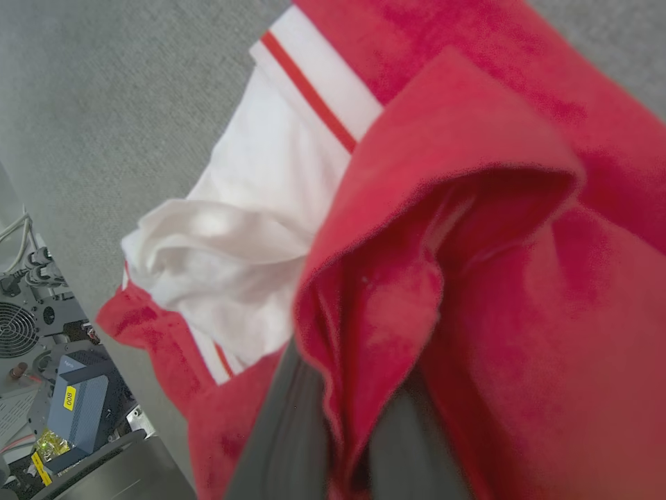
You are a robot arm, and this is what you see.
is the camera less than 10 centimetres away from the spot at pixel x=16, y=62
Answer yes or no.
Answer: No.
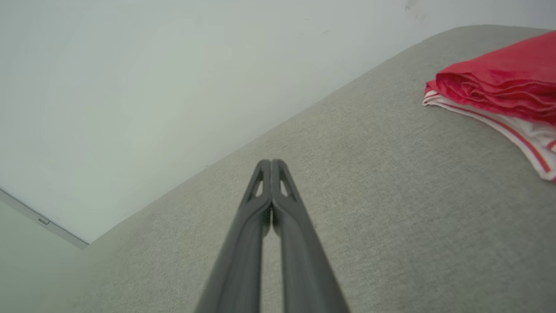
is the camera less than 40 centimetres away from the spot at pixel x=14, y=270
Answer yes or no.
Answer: No.
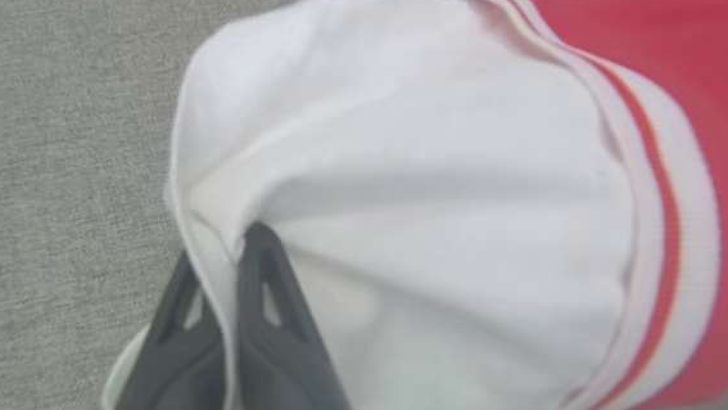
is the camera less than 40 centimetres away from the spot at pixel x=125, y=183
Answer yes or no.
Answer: Yes.
